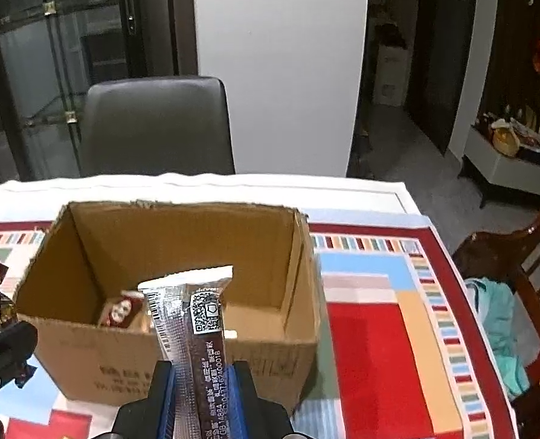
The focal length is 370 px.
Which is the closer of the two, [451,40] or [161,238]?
[161,238]

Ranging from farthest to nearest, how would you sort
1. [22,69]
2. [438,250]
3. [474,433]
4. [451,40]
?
[451,40], [22,69], [438,250], [474,433]

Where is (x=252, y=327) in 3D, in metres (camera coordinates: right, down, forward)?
(-0.017, 0.119, 0.400)

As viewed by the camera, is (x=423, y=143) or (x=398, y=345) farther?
(x=423, y=143)

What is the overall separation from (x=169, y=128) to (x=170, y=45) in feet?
1.941

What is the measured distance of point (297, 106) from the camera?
4.456 ft

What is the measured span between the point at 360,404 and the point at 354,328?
0.328 ft

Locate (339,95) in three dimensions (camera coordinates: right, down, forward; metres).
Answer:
(0.271, -0.468, 1.337)

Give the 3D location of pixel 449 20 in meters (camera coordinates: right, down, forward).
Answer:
(1.447, -1.562, 2.361)

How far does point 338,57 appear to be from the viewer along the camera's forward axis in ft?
4.091

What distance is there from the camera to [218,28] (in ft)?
3.817

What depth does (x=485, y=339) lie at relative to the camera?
1.365ft

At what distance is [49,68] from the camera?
4.184 feet

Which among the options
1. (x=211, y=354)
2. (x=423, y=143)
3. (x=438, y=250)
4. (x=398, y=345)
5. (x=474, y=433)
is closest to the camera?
(x=211, y=354)

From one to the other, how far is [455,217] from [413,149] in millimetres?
847

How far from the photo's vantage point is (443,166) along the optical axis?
249.1 centimetres

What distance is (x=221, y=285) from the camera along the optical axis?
0.119 metres

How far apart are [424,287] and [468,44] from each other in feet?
8.029

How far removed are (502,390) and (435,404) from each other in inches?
4.09

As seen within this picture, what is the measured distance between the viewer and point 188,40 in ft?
3.899

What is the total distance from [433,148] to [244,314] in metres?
2.754

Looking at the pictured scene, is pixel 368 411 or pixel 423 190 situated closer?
pixel 368 411

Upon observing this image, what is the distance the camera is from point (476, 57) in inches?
80.76
